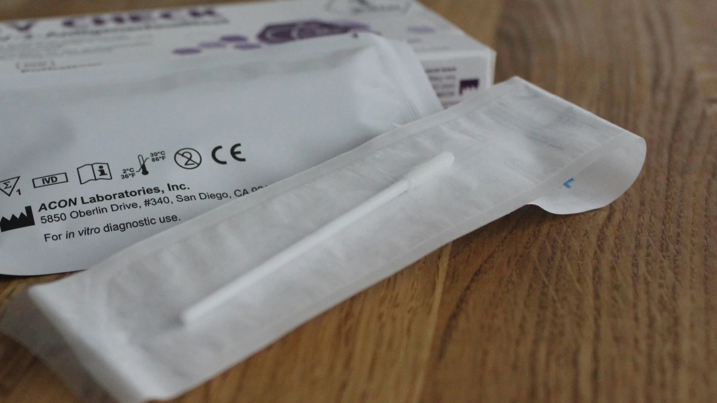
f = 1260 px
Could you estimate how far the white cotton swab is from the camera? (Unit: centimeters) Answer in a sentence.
In this image, the depth of the white cotton swab is roughly 21.8 cm.

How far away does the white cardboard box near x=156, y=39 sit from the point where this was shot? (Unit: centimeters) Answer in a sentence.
The camera sees the white cardboard box near x=156, y=39 at a depth of 30.0 cm.

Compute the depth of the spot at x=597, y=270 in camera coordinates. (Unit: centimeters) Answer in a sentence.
From the lens, the spot at x=597, y=270 is about 22.5 cm away.

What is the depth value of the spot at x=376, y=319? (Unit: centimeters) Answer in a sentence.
Measured from the camera, the spot at x=376, y=319 is 21.3 cm away.

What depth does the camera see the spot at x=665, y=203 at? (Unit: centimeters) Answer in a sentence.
The estimated depth of the spot at x=665, y=203 from the camera is 24.9 cm.

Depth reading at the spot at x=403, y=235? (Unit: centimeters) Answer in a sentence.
The estimated depth of the spot at x=403, y=235 from the camera is 22.2 cm.

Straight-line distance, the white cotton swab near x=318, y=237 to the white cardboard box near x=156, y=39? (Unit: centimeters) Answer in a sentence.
The estimated distance from the white cardboard box near x=156, y=39 to the white cotton swab near x=318, y=237 is 9.9 cm.

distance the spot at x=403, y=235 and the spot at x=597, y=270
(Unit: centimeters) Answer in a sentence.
The spot at x=403, y=235 and the spot at x=597, y=270 are 3.6 cm apart.

